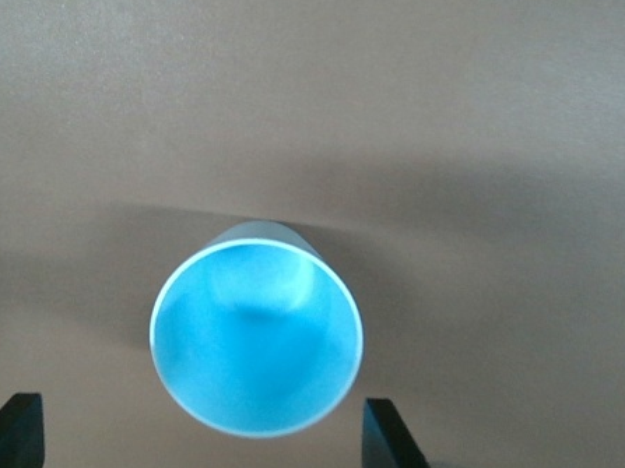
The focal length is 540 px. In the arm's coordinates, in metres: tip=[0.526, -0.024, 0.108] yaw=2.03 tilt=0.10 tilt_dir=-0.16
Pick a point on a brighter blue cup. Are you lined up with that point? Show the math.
Brighter blue cup: pixel (256, 338)
Where the gripper would land: (231, 304)
Error right in the image ≈ 0.013 m
Error up in the image ≈ -0.015 m
Image right, in the arm's axes = (cos(yaw), sin(yaw)) = (cos(2.03), sin(2.03)) = (-0.443, 0.896)
Image up, in the arm's axes = (-sin(yaw), cos(yaw)) = (-0.896, -0.443)
Move = error right · image right + error up · image up = 0.013 · (-0.443, 0.896) + (-0.015) · (-0.896, -0.443) = (0.008, 0.018) m
Target = tip + move = (0.526, -0.024) + (0.008, 0.018) = (0.534, -0.006) m
Distance to move = √(0.008² + 0.018²) = 0.01970 m
Lined up (within 0.02 m)? 0.01970 < 0.02, so yes
